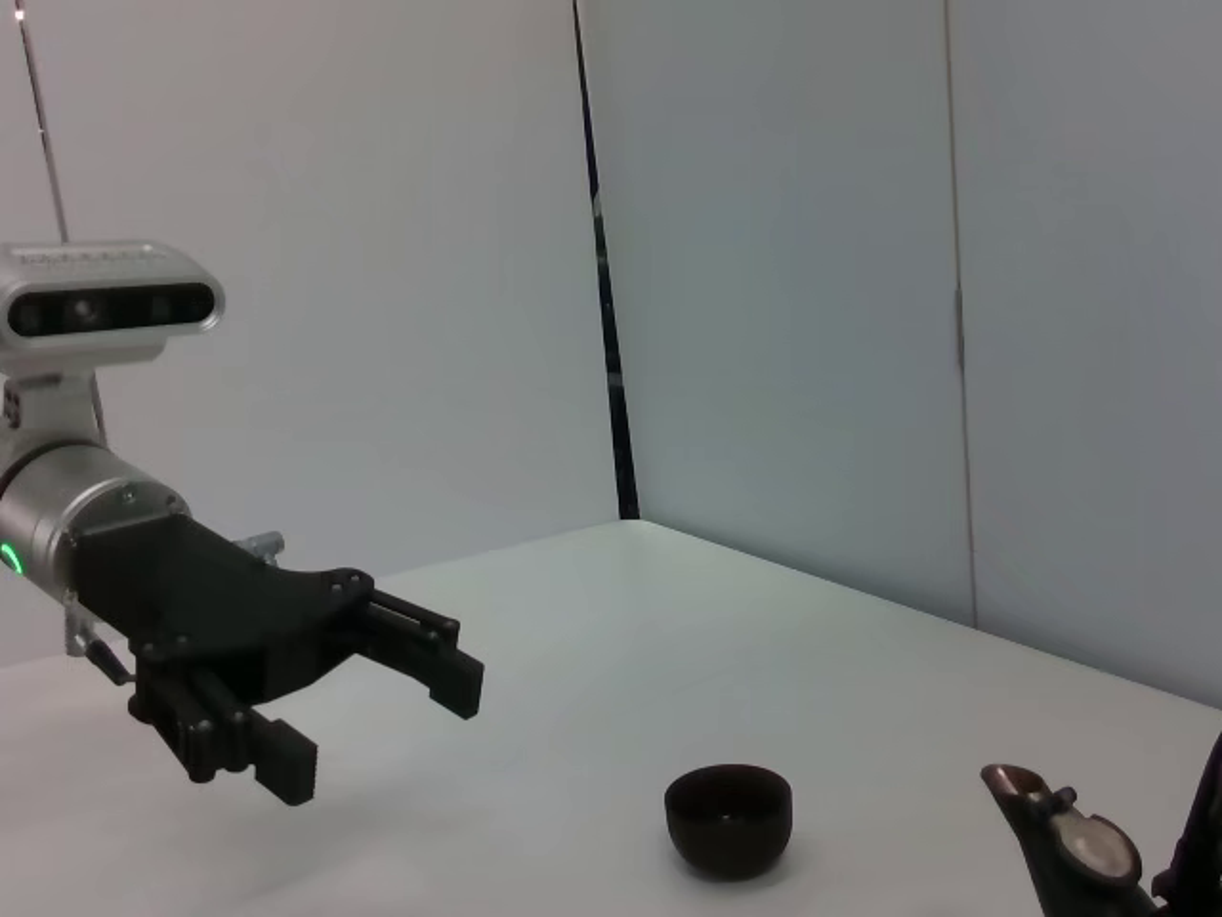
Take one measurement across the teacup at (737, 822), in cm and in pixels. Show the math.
Physical size ≈ 4.8 cm
Opposite edges: (667, 822), (791, 822)
Apparent size = 791 - 667 = 124 px
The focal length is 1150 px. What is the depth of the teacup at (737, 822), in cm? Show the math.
Distance = focal length · physical size / apparent size = 1150 · 4.8 / 124 = 44.5 cm
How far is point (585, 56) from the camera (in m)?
0.948
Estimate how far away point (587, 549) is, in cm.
94.5
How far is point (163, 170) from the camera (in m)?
0.800
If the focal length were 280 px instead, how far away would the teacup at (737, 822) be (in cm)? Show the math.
Distance = focal length · physical size / apparent size = 280 · 4.8 / 124 = 10.8 cm
